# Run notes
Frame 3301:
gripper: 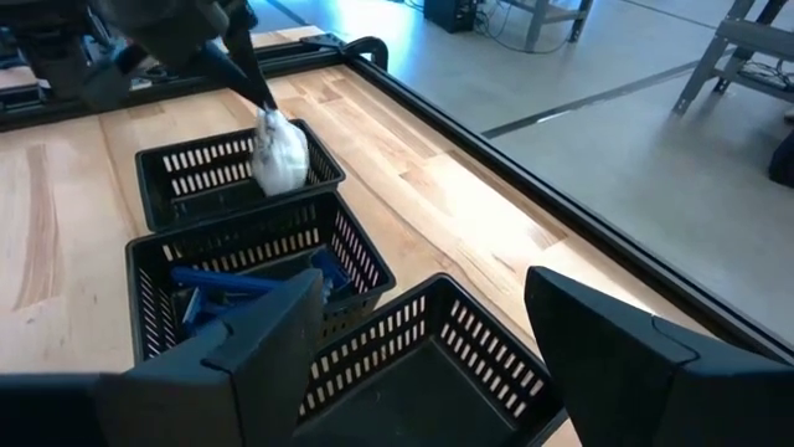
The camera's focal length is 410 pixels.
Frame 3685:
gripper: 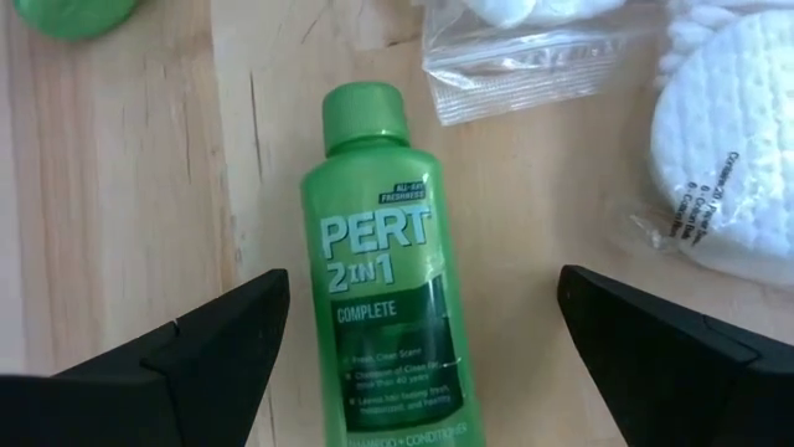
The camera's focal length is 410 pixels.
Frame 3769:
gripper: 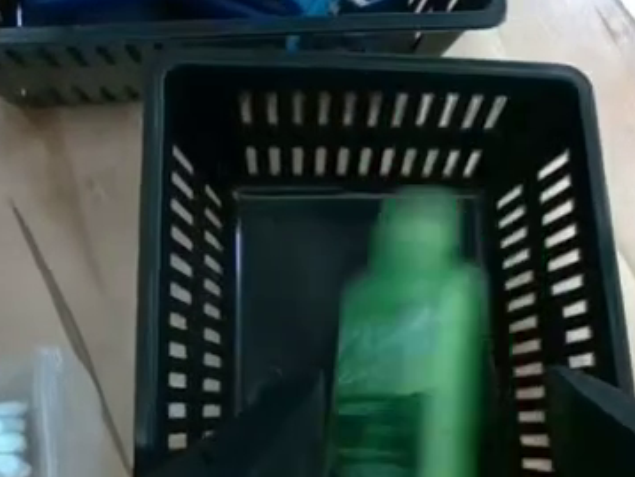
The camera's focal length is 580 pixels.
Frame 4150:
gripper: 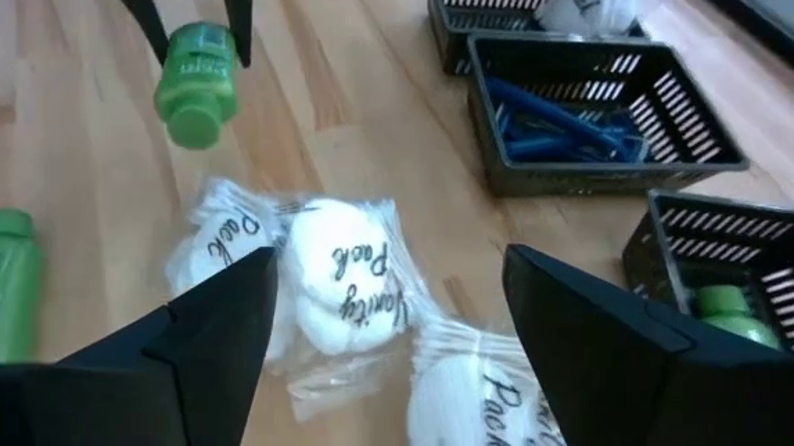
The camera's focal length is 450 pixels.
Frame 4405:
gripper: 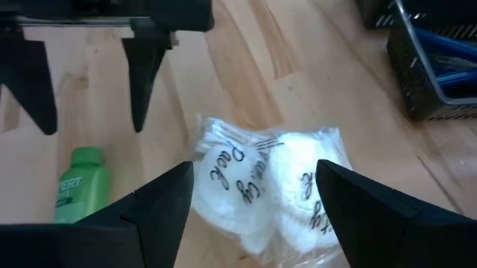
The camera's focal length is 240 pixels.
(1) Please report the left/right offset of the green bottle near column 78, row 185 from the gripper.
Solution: left 0.131 m
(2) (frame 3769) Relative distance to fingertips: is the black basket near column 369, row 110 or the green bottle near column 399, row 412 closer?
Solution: the green bottle
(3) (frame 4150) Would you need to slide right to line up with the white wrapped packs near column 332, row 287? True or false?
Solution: false
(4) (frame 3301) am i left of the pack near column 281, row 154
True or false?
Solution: false
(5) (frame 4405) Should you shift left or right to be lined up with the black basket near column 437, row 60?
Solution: right
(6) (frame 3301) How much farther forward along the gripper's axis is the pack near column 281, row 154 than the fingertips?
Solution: around 0.245 m
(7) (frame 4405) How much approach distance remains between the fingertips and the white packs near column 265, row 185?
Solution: around 0.045 m
